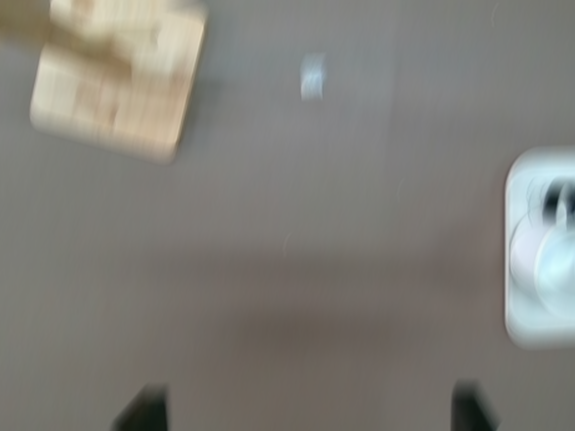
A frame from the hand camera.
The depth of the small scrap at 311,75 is 54 cm.
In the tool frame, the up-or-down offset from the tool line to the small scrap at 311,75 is 19 cm up.
